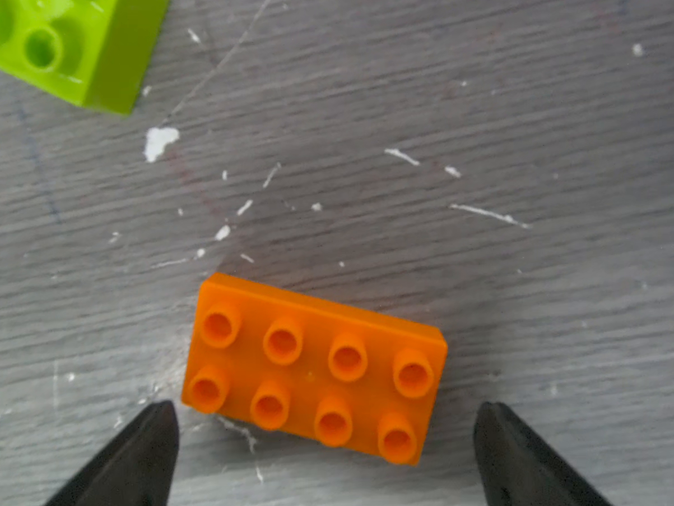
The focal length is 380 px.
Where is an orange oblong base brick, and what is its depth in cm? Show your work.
Pixel: (328, 372)
Edge pixels: (192, 339), (434, 400)
Size in pixels = √((434 − 192)² + (400 − 339)²) = 250 px
Actual size ≈ 5.9 cm
Depth = focal length × actual size / size in pixels = 380 × 5.9 / 250 = 9.0 cm
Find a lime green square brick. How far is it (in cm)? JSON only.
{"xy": [59, 12], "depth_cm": 7.8}
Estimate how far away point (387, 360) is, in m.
0.089
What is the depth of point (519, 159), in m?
0.093
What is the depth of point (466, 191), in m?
0.095
